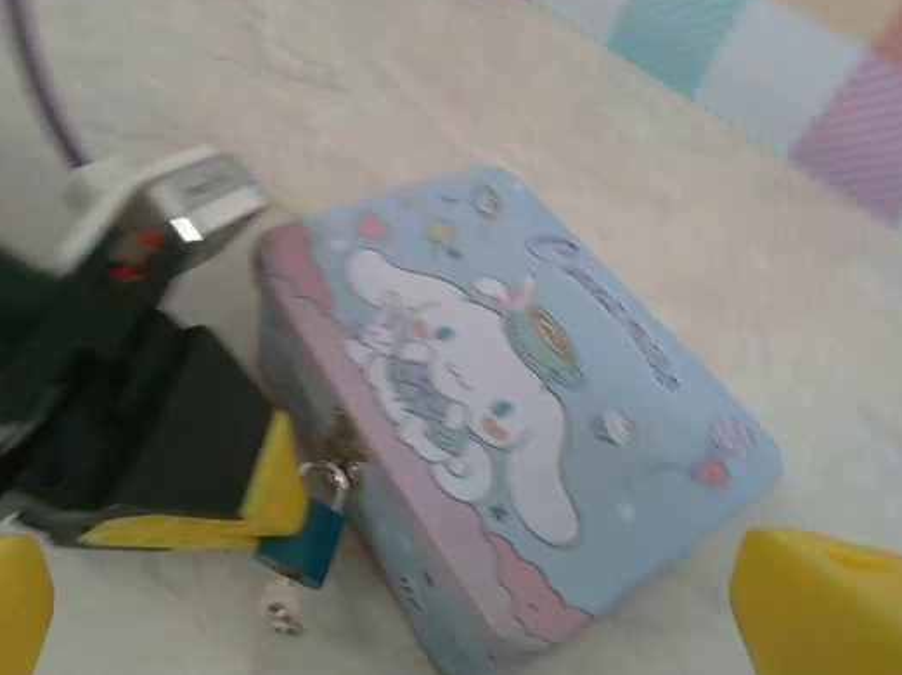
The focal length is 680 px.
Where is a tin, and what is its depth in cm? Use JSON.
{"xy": [525, 416], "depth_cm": 22.9}
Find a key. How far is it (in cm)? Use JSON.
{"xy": [288, 610], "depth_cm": 23.3}
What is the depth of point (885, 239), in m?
0.46
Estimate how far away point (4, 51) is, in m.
0.43
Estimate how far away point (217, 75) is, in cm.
44.8
